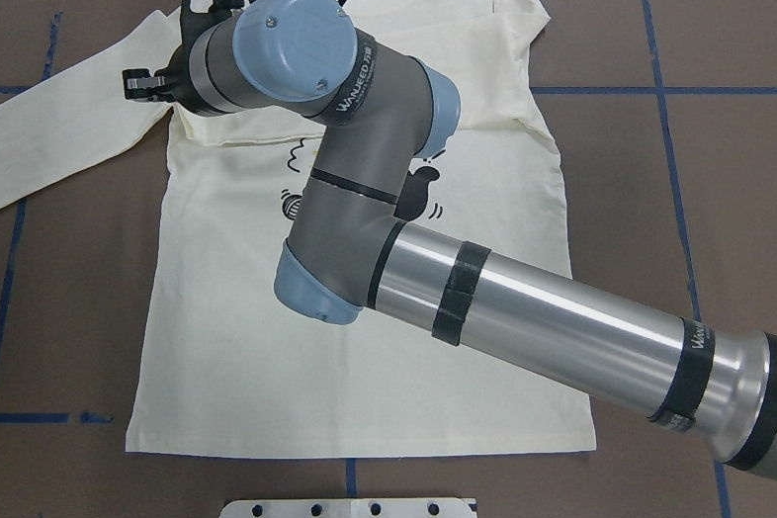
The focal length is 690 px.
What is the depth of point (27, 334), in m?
0.789
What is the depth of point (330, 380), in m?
0.767
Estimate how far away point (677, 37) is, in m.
0.933
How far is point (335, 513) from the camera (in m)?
0.711
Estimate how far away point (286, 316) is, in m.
0.793
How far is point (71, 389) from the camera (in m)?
0.763
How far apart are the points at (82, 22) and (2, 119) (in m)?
0.166
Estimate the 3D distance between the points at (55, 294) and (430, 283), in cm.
50.4
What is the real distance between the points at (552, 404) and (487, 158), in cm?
29.6
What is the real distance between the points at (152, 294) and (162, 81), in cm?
28.3
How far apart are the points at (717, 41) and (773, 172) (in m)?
0.195
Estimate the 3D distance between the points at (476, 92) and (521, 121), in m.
0.068
